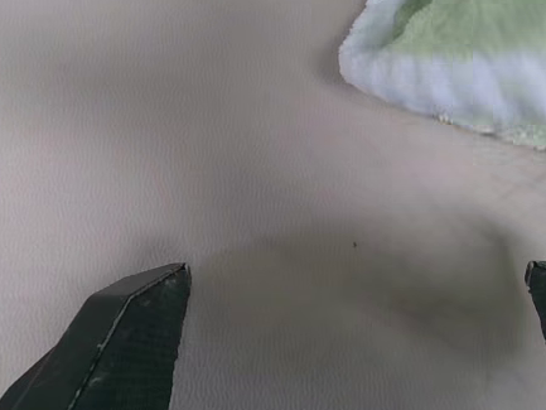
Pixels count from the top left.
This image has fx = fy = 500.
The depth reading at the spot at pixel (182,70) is 128 mm.
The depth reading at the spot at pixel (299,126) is 122 mm.
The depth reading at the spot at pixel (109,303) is 75 mm.
